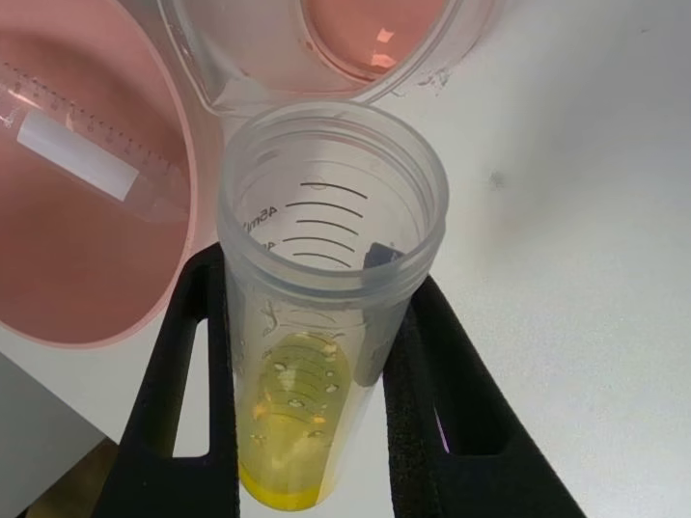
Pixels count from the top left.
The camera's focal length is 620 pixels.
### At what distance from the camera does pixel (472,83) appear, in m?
Approximately 0.246 metres

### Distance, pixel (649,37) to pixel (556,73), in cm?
Approximately 2.9 centimetres

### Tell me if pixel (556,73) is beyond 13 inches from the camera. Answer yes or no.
No

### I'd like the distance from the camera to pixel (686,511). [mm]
Approximately 273 millimetres

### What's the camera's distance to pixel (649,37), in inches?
Approximately 9.0 inches

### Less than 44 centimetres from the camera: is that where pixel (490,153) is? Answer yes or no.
Yes

